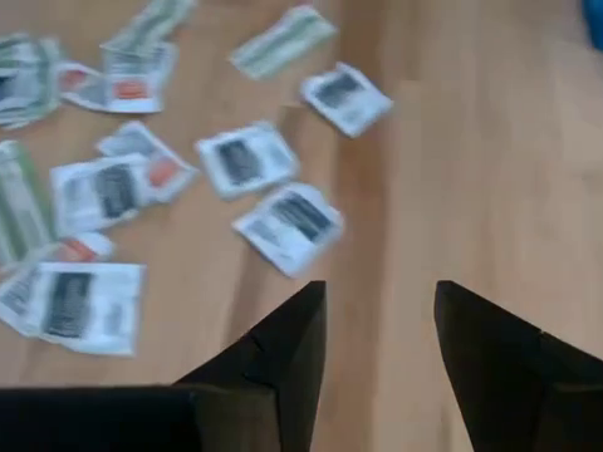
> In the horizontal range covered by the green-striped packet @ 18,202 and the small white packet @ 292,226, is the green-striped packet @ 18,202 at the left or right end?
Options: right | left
left
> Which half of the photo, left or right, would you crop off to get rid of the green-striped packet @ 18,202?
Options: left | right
left
